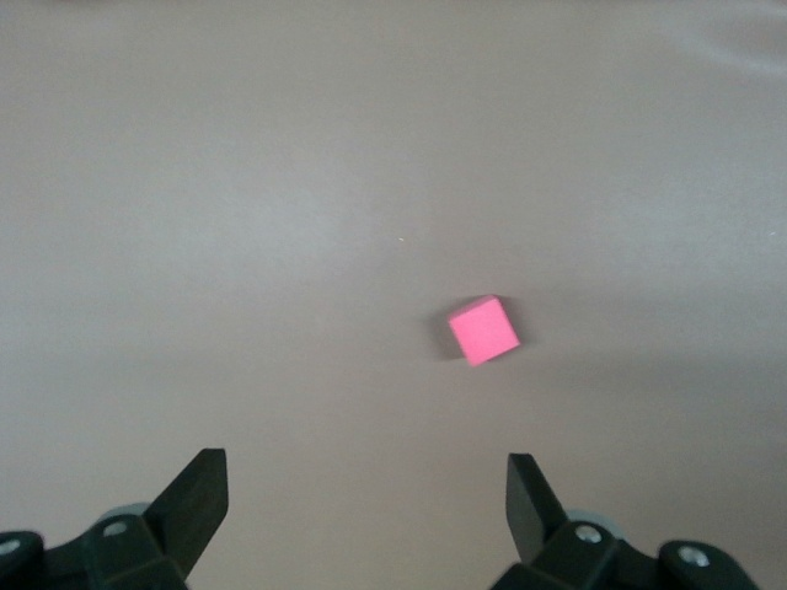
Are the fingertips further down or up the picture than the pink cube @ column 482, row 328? The fingertips are further down in the picture.
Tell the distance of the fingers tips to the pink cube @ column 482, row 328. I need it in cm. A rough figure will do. 39 centimeters from the fingertips.
